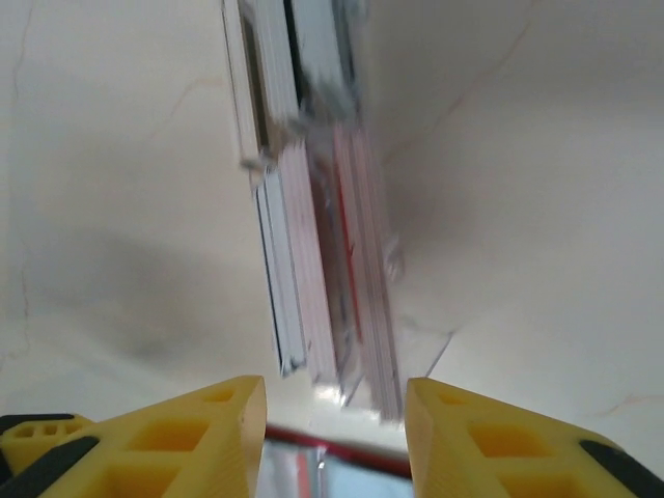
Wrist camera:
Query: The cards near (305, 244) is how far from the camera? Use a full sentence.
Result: In camera coordinates, the cards near (305, 244) has a depth of 14.8 cm.
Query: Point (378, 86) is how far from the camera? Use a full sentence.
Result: In camera coordinates, point (378, 86) has a depth of 23.1 cm.
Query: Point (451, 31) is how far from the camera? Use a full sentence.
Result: In camera coordinates, point (451, 31) has a depth of 21.2 cm.
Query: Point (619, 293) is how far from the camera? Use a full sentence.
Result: In camera coordinates, point (619, 293) has a depth of 18.8 cm.
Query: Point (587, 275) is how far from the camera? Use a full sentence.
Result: In camera coordinates, point (587, 275) has a depth of 19.3 cm.
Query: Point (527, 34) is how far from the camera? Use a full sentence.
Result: In camera coordinates, point (527, 34) has a depth of 19.7 cm.
